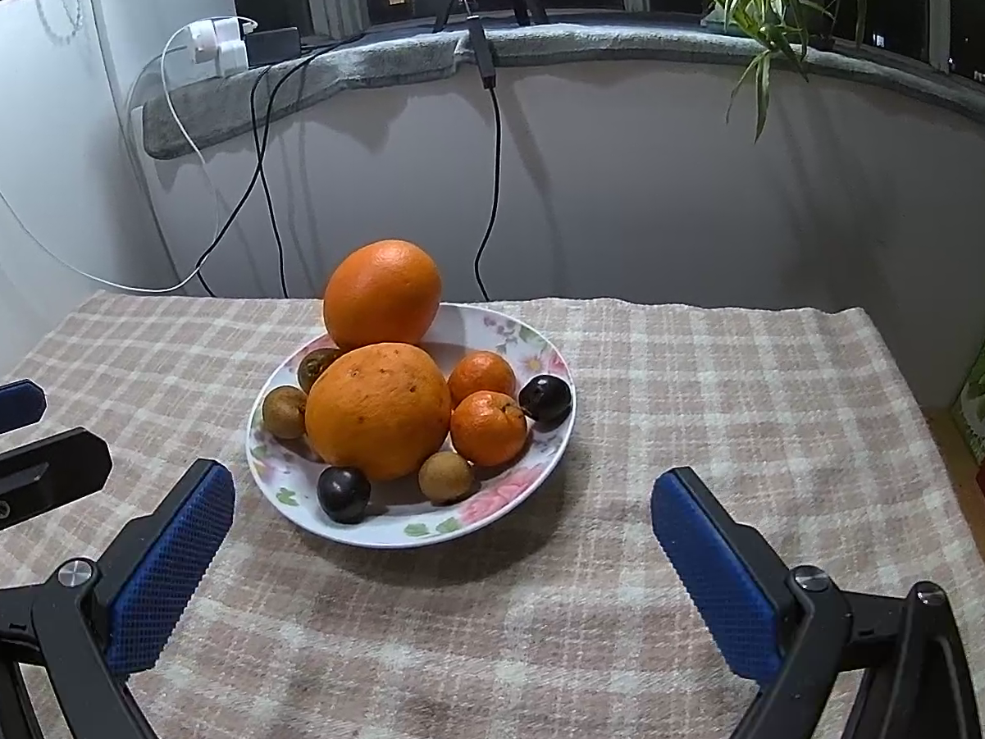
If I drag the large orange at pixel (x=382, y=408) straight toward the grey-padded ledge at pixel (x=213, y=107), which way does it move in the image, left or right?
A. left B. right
A.
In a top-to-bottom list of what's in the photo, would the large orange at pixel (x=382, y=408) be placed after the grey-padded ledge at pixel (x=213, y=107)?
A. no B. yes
B.
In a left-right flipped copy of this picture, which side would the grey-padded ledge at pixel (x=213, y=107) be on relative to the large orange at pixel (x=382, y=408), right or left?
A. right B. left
A.
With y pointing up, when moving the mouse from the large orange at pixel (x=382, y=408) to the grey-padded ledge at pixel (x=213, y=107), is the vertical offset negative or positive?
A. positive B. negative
A.
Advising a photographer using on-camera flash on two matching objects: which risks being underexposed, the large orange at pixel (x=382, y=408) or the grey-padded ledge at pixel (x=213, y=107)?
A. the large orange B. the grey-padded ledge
B.
